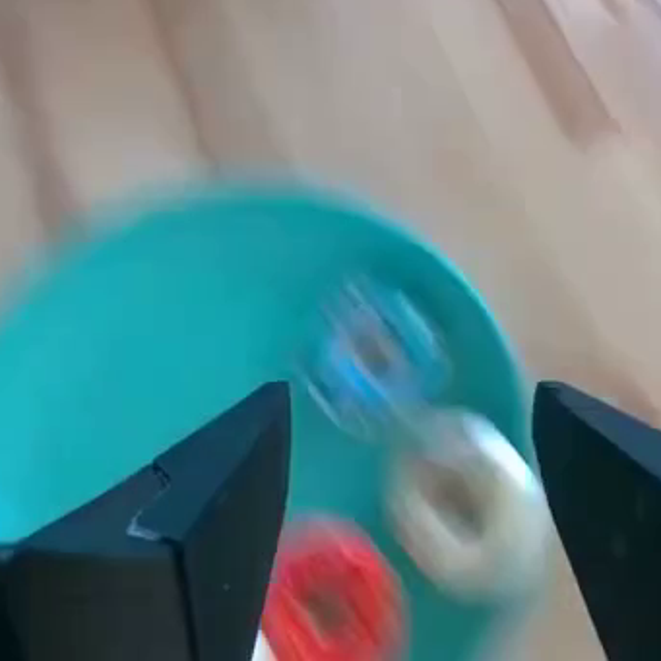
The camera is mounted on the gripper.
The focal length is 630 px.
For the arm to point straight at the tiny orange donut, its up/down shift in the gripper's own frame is 10 cm down.
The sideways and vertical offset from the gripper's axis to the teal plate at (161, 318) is 8 cm left and 3 cm down.
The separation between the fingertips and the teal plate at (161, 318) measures 15 cm.
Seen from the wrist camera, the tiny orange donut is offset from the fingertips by 2 cm left.
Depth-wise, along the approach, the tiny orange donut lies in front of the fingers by 5 cm.
